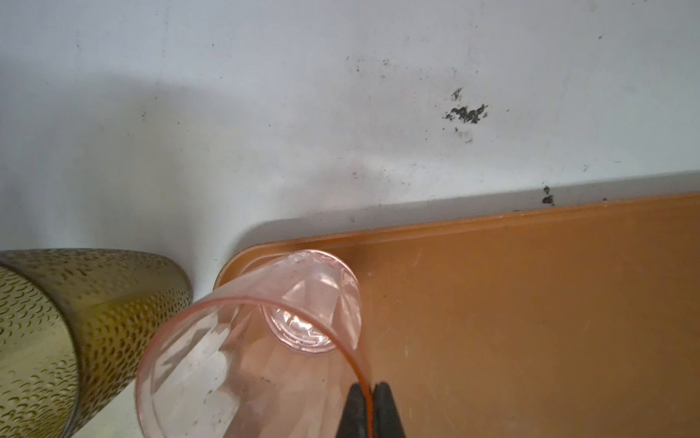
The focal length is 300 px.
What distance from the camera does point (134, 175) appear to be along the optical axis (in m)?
0.202

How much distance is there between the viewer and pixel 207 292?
0.663 ft

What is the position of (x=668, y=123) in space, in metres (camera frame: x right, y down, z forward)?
(0.225, -0.063, 0.196)

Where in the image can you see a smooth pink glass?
(245, 370)

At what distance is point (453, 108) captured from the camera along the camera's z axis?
7.85 inches

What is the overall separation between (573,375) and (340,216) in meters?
0.194

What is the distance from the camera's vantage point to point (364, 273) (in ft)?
0.649

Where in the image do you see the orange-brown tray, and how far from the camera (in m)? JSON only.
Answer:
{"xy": [567, 334], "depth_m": 0.196}

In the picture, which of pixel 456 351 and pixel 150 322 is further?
pixel 456 351

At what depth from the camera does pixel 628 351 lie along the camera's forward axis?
19.5 centimetres

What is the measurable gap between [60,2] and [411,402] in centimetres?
32.9

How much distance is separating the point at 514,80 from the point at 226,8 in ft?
0.640

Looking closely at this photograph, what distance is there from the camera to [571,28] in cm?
19.7

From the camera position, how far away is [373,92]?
20.0 centimetres

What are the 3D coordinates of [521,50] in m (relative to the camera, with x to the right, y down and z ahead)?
(0.117, -0.108, 0.198)

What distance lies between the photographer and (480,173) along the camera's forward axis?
199mm

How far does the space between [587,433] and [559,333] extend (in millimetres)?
73

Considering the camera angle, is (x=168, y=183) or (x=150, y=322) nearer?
(x=150, y=322)
